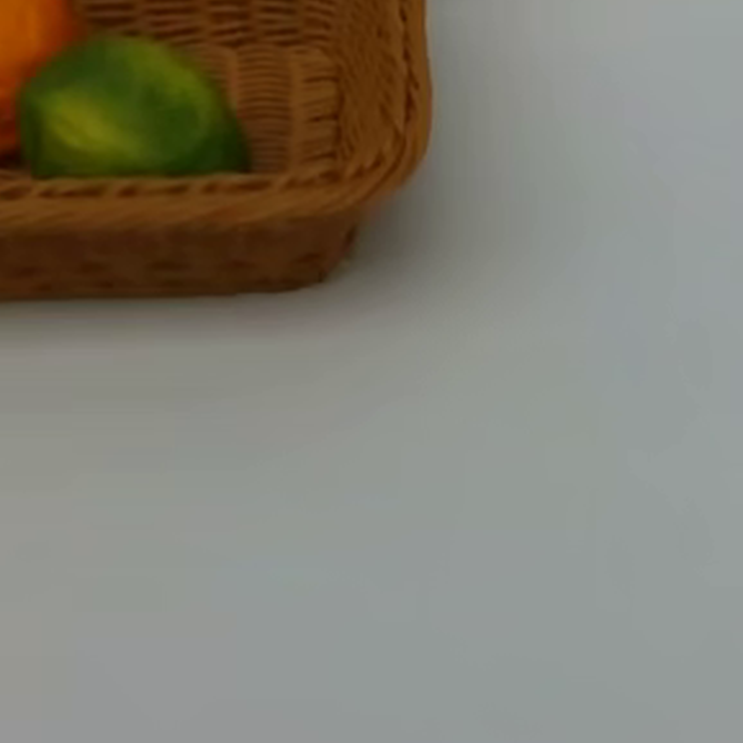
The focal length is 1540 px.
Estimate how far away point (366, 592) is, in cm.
45.7
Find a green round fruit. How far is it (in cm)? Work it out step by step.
Pixel: (124, 104)
Endpoints: (19, 105), (227, 105)
Apparent span = 227 - 19 = 208 px
Actual span: about 6.9 cm
Depth = focal length * actual span / apparent span = 1540 * 6.9 / 208 = 51.1 cm
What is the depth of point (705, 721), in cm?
42.4
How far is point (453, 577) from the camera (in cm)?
46.0
